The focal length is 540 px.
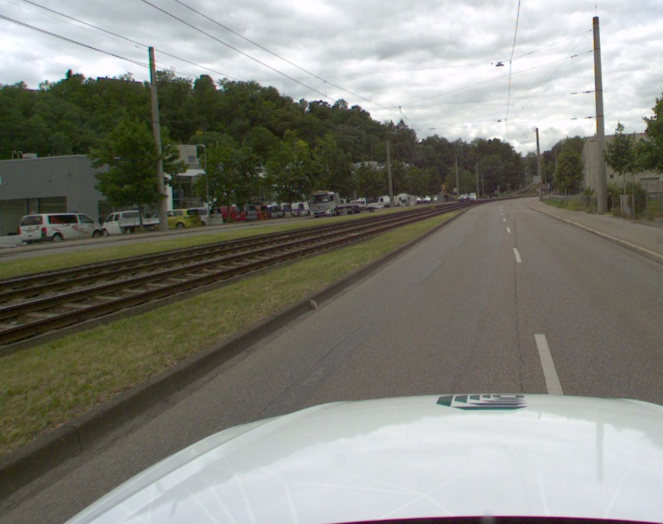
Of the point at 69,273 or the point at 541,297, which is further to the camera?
the point at 69,273

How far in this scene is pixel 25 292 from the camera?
11.9 m

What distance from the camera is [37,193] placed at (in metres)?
57.4

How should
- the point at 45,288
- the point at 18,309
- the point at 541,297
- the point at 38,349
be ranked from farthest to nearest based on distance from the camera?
1. the point at 45,288
2. the point at 18,309
3. the point at 541,297
4. the point at 38,349

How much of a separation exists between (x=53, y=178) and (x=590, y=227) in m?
51.0

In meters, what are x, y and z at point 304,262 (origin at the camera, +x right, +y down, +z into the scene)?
(-0.47, -0.01, 12.84)

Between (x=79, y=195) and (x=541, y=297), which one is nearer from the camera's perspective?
(x=541, y=297)

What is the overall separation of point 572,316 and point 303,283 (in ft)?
15.4

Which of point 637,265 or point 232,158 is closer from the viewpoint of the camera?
point 637,265

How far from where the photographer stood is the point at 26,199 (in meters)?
58.6

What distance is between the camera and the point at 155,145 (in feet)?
134

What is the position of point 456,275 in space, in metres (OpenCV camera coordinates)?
(2.36, 0.27, 9.89)

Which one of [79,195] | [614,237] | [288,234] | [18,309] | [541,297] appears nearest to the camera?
[541,297]

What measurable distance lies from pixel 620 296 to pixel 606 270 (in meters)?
2.72

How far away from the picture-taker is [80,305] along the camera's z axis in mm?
10263

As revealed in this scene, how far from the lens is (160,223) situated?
41.7 metres

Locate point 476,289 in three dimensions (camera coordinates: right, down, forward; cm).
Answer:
(229, 46, 826)

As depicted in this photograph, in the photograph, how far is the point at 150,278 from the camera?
12564mm

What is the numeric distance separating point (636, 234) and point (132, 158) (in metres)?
35.0

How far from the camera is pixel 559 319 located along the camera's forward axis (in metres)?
6.14

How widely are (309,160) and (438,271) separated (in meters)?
54.8

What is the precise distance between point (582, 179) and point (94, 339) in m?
54.4

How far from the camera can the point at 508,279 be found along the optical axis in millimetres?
9056
